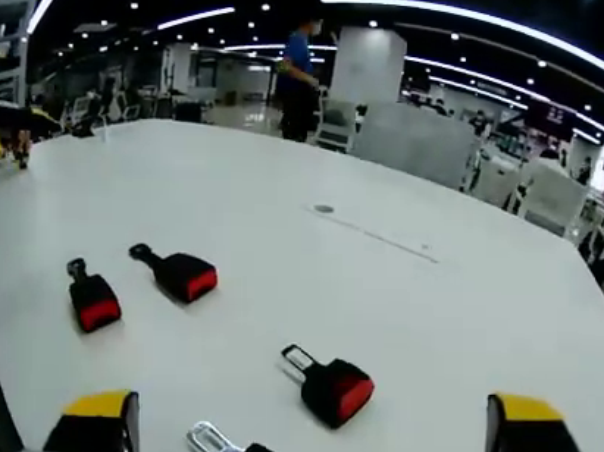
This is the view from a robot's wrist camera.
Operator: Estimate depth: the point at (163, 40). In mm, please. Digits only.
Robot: 5685
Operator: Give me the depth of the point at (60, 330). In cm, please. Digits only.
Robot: 24.3
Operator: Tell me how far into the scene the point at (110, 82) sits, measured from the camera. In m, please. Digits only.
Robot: 5.276
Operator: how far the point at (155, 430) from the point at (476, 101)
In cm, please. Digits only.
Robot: 736.1
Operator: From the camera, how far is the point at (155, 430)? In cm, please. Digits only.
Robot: 17.9
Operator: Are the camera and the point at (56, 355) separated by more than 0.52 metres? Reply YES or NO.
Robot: NO
